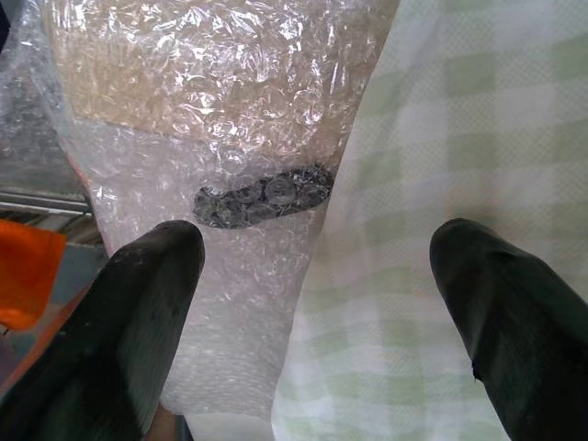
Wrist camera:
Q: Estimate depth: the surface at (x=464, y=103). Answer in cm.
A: It's about 10 cm away.
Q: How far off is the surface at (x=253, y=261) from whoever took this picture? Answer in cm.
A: Roughly 16 cm.
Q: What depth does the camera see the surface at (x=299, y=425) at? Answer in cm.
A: 18 cm or so.
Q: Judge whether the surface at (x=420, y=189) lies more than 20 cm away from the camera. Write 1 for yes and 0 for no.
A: 0
